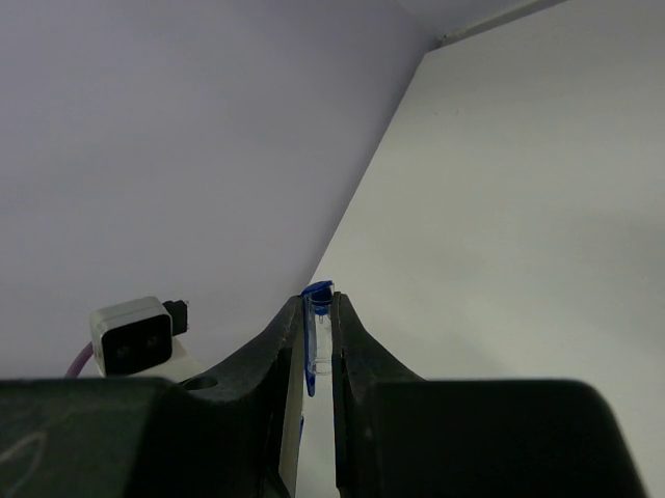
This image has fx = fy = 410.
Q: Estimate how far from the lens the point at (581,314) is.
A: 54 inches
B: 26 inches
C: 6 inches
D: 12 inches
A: D
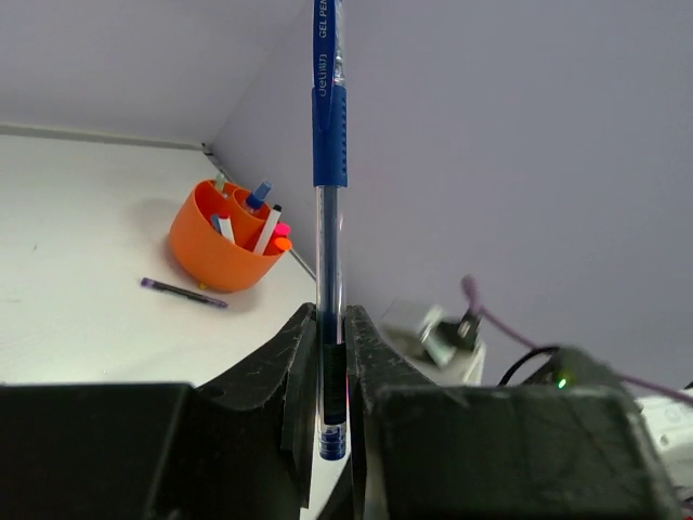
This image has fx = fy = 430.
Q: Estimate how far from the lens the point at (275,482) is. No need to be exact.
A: 3 inches
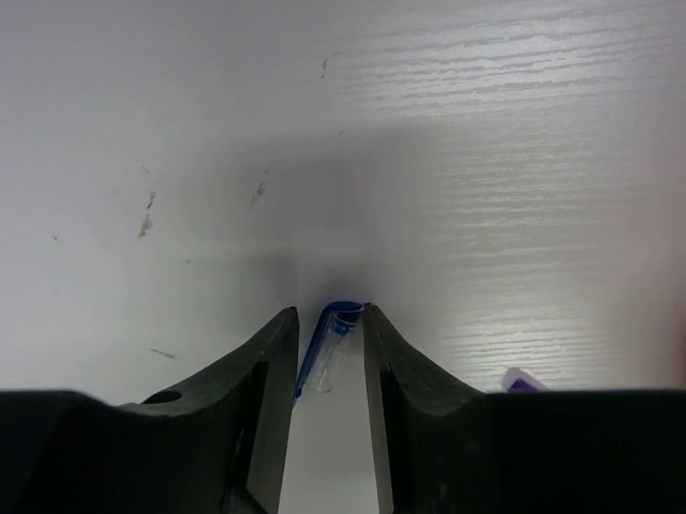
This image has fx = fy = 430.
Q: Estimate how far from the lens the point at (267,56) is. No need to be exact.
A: 5 inches
